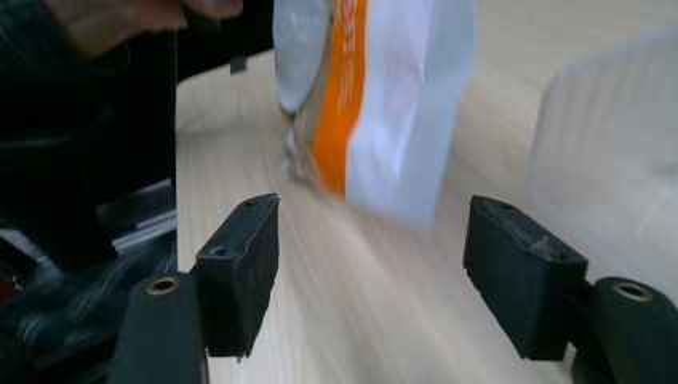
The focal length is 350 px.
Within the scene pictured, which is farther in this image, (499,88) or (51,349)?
(499,88)

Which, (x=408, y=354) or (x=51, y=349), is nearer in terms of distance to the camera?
(x=408, y=354)

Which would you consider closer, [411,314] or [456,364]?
[456,364]

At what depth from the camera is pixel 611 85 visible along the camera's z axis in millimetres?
166

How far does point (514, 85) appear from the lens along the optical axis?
301mm

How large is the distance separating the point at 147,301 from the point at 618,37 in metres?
0.43

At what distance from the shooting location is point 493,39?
1.192 ft

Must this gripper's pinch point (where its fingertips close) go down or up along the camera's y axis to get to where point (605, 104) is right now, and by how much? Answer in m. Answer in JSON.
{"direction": "up", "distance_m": 0.052}

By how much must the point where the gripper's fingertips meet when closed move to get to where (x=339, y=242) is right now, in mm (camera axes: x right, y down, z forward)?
(-8, 23, 111)

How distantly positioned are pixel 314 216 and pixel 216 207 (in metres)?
0.08

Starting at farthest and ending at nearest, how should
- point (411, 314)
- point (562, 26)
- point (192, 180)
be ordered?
1. point (562, 26)
2. point (192, 180)
3. point (411, 314)

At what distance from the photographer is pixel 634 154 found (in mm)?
206

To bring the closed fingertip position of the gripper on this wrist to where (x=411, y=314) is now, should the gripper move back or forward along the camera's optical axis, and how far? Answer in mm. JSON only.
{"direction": "forward", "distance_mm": 70}

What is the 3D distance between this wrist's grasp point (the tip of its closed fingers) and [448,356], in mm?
98

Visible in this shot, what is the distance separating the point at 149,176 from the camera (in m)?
1.01

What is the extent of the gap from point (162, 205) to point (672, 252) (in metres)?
1.23

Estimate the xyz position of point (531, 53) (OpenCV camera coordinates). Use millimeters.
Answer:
(187, -135, 332)

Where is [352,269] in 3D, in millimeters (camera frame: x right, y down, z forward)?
(9, 46, 208)

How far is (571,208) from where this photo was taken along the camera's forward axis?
206 millimetres

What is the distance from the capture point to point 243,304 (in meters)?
0.07

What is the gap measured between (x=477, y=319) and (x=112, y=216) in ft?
4.05

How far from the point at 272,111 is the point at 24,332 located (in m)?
0.26

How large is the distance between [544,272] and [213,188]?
0.26 metres

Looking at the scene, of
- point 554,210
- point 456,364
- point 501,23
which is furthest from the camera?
point 501,23

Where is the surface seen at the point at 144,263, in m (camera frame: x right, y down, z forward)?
(-0.170, 0.062, 0.304)

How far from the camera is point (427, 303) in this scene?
0.18 m

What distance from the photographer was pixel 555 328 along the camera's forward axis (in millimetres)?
70
